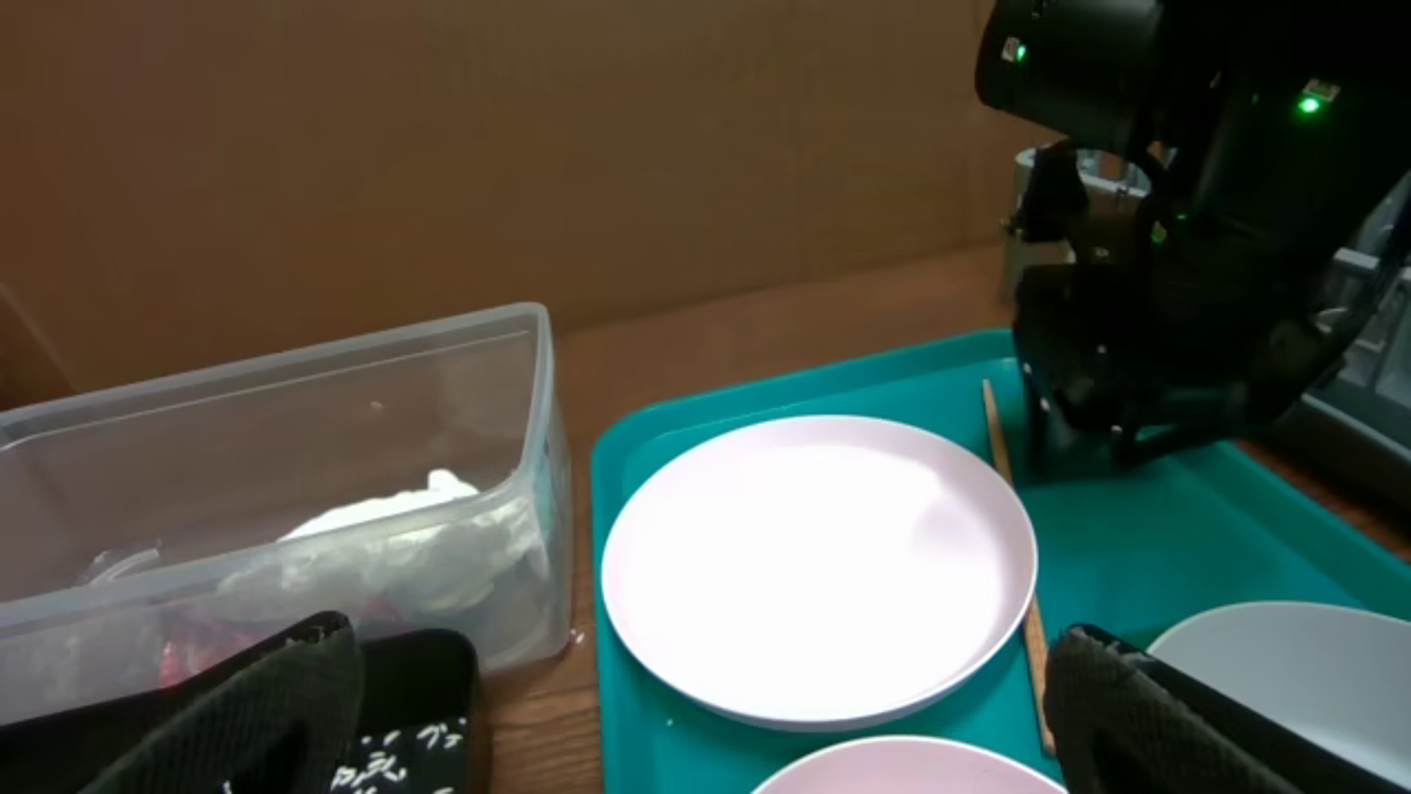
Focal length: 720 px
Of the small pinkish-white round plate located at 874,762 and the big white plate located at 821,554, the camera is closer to the small pinkish-white round plate.
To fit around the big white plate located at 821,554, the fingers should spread 18.0cm.
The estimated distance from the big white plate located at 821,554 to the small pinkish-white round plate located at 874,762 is 13.4cm.
